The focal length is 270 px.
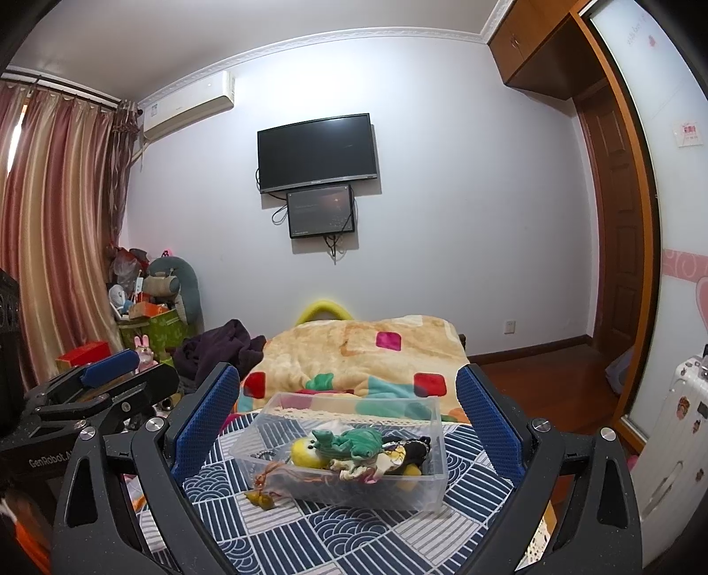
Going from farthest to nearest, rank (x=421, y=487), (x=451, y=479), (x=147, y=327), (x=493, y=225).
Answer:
(x=493, y=225)
(x=147, y=327)
(x=451, y=479)
(x=421, y=487)

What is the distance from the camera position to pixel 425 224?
155.6cm

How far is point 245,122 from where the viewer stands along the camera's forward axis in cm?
150.0

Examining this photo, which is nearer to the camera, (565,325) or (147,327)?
(147,327)

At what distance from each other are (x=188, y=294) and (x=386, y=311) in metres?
1.304

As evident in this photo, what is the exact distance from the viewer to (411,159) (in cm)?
148.3

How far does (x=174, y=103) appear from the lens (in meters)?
1.350

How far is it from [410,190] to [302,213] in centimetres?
66.0

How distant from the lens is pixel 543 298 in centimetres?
157.3

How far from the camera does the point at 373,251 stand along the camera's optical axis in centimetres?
161.4

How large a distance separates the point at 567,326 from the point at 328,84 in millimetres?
2461

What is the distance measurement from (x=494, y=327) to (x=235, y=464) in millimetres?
1765

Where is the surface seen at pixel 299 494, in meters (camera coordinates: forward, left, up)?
(0.262, 0.056, -0.243)

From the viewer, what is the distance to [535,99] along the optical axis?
1.277 metres

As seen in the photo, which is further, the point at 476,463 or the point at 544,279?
the point at 544,279

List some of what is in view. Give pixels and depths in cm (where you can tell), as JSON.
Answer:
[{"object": "yellow plush", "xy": [305, 452], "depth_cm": 26.8}, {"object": "orange patterned blanket", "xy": [367, 349], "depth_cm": 83.1}, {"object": "green soft toy", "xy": [349, 442], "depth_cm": 23.6}, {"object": "knotted charm", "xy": [261, 496], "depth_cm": 25.2}, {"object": "white suitcase", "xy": [677, 433]}, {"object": "clear plastic box", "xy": [412, 487]}]

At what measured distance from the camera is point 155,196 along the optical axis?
1.634m

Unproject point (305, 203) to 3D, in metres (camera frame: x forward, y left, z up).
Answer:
(1.518, 0.236, 0.524)
